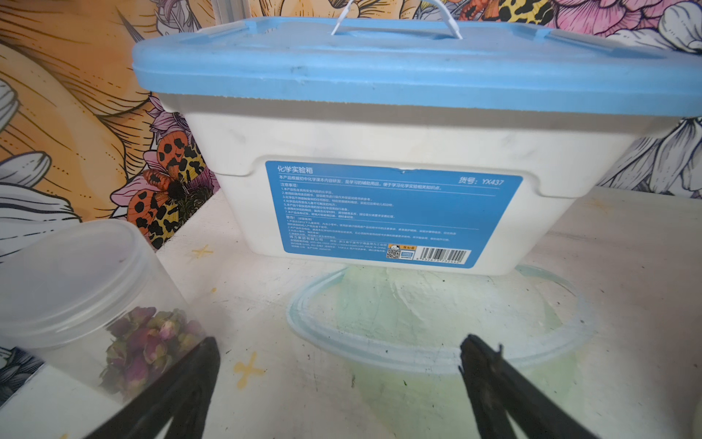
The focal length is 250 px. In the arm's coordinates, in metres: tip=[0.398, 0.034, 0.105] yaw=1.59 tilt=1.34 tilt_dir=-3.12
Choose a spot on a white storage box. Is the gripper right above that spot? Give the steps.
White storage box: pixel (413, 147)
Where the gripper would land: (341, 422)
Gap right in the image ≈ 0.042 m
Gap up in the image ≈ 0.099 m
Image right, in the arm's axes = (cos(yaw), sin(yaw)) = (cos(1.59), sin(1.59)) = (-0.019, 1.000)
Image up, in the arm's axes = (-sin(yaw), cos(yaw)) = (-1.000, -0.019)
Move = gap right × image right + gap up × image up = 0.042 × (-0.019, 1.000) + 0.099 × (-1.000, -0.019) = (-0.100, 0.040) m
Target = tip + move = (0.398, 0.034) + (-0.100, 0.040) = (0.298, 0.074) m
Distance to move = √((-0.100)² + 0.040²) = 0.108 m
Lined up (within 0.02 m)? 0.108 ≥ 0.02, so no
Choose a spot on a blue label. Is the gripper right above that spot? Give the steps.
Blue label: pixel (420, 217)
Where the gripper would land: (341, 422)
Gap right in the image ≈ 0.060 m
Gap up in the image ≈ 0.104 m
Image right, in the arm's axes = (cos(yaw), sin(yaw)) = (cos(1.59), sin(1.59)) = (-0.019, 1.000)
Image up, in the arm's axes = (-sin(yaw), cos(yaw)) = (-1.000, -0.019)
Move = gap right × image right + gap up × image up = 0.060 × (-0.019, 1.000) + 0.104 × (-1.000, -0.019) = (-0.105, 0.058) m
Target = tip + move = (0.398, 0.034) + (-0.105, 0.058) = (0.293, 0.092) m
Distance to move = √((-0.105)² + 0.058²) = 0.120 m
Lined up (within 0.02 m)? 0.120 ≥ 0.02, so no
